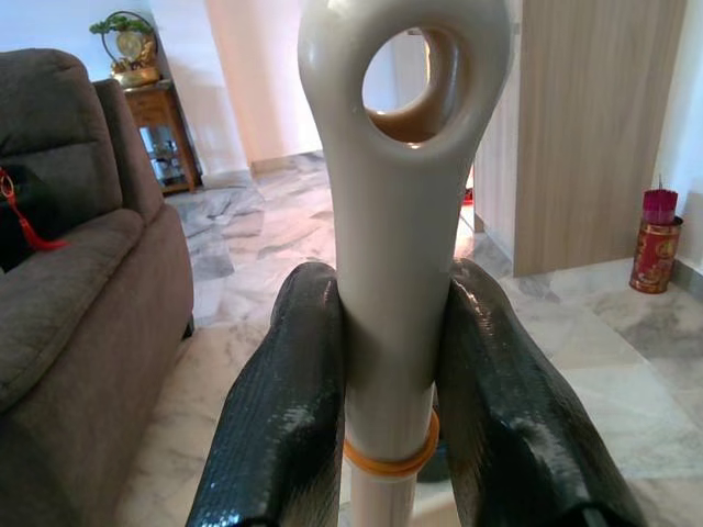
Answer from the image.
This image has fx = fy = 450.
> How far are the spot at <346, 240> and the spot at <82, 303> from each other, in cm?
Straight line: 98.9 centimeters.
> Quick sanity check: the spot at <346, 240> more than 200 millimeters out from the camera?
no
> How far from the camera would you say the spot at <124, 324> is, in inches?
Roughly 40.1 inches from the viewpoint.
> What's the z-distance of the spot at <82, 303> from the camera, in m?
The depth is 0.897 meters.
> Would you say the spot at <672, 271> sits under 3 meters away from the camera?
yes
